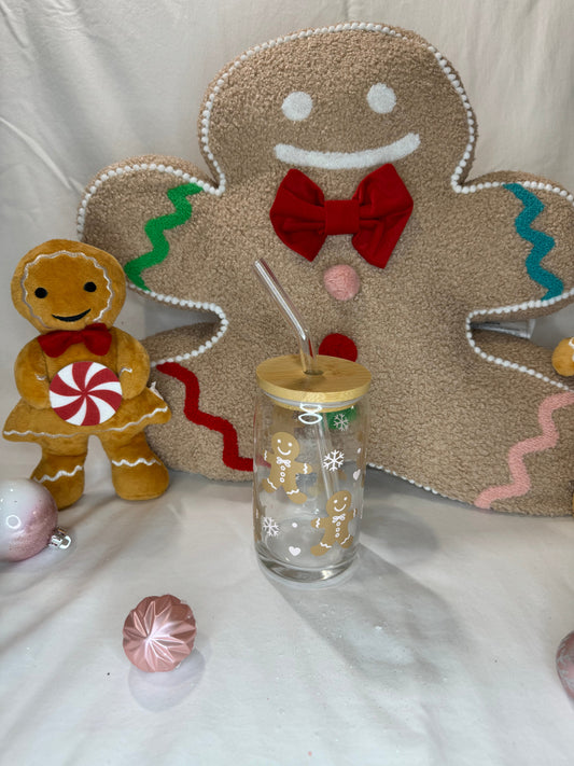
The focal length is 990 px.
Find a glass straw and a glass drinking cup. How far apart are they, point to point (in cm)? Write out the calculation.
Glass straw: pixel (305, 354), depth ≈ 65.5 cm
Glass drinking cup: pixel (309, 464), depth ≈ 66.0 cm
Difference across the image ≈ 7.3 cm
Depth difference = 66.0 - 65.5 = 0.5 cm
Straight-line distance = sqrt(difference across the image^2 + depth difference^2) = sqrt(7.3^2 + 0.5^2) = 7.3 cm
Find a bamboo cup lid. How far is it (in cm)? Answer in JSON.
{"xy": [313, 386], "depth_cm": 62.9}
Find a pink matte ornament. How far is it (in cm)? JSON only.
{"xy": [158, 634], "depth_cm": 59.8}
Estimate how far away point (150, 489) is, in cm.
77.3
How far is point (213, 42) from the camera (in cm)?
80.1
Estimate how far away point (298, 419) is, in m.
0.654
